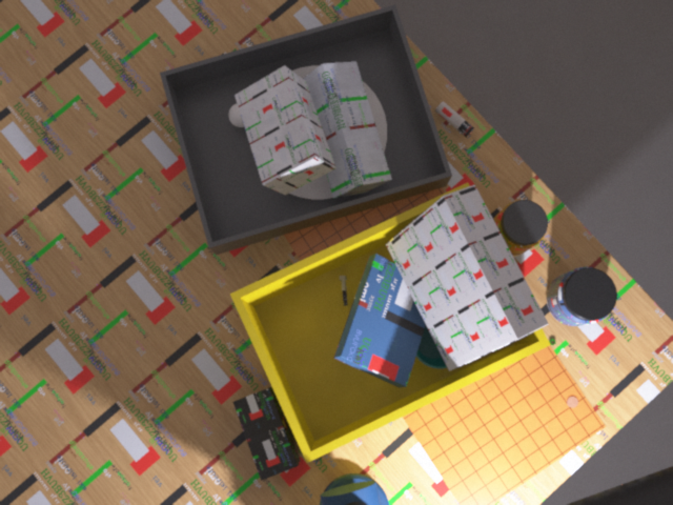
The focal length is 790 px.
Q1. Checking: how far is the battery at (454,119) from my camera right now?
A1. about 1.33 metres

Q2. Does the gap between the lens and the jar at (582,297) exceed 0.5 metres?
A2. yes

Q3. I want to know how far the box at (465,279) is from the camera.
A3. about 1.05 metres

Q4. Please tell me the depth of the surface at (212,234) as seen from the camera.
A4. about 1.29 metres

